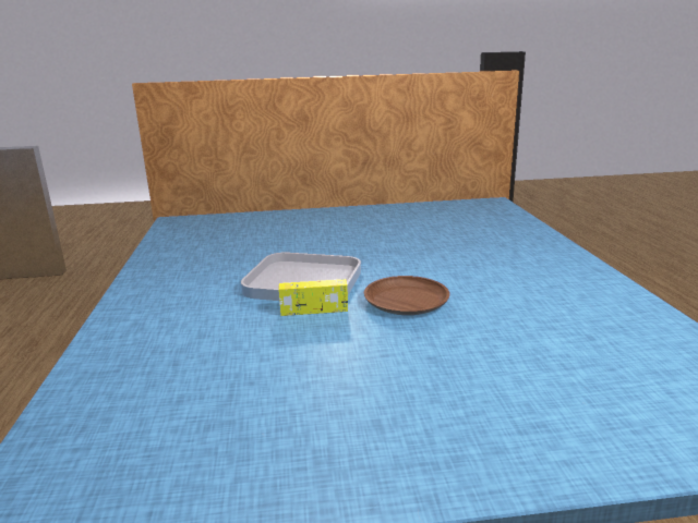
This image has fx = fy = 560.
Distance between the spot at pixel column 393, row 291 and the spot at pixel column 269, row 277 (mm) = 236
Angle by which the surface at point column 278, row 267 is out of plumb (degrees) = 89
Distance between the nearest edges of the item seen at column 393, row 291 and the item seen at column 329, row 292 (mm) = 29
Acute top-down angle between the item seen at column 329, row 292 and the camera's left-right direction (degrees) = 6
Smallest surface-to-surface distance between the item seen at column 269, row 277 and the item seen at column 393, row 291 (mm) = 31
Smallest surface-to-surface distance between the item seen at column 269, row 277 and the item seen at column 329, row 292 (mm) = 7
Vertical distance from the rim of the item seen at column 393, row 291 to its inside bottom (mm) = 13
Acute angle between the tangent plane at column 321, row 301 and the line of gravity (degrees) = 0
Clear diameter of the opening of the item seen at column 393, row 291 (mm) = 131
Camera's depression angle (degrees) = 21
